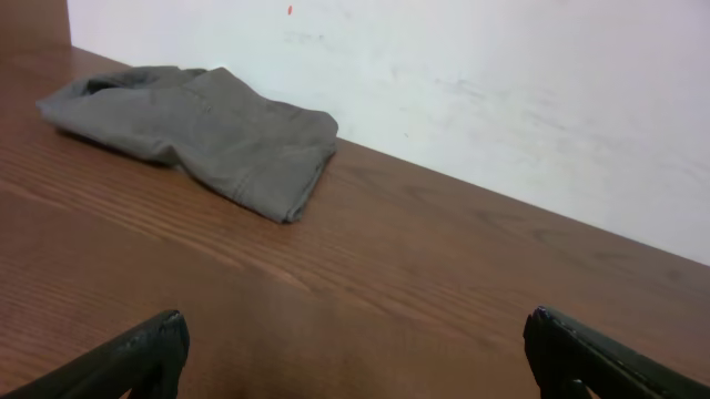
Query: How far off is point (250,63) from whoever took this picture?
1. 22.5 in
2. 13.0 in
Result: 1. 22.5 in
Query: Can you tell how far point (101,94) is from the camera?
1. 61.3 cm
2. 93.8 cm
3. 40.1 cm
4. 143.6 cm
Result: 3. 40.1 cm
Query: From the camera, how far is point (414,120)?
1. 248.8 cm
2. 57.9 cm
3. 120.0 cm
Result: 2. 57.9 cm
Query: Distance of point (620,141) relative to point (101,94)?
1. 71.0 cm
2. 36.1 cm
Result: 1. 71.0 cm
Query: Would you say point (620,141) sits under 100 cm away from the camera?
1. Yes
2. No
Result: 1. Yes
